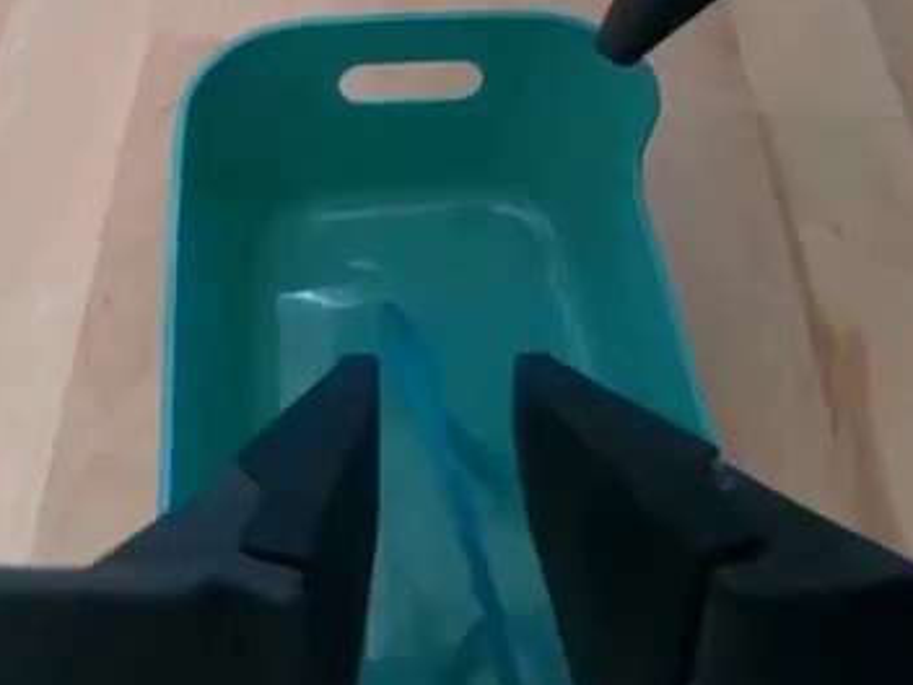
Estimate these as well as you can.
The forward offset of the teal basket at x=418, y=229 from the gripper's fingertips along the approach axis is twelve centimetres.
